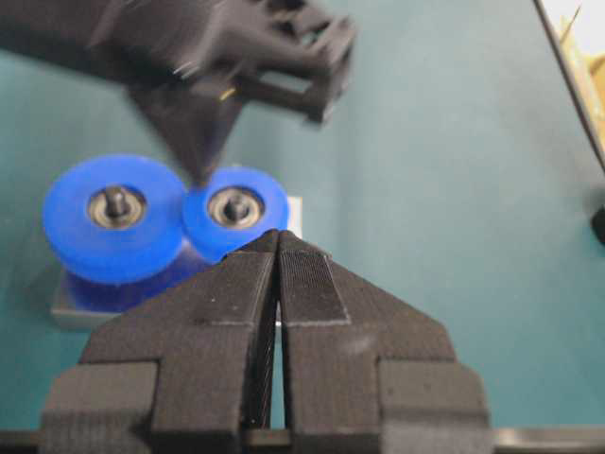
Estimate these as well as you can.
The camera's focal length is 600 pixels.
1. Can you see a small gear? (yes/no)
yes
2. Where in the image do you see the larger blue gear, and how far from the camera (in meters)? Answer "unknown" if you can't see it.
(114, 218), 0.344 m
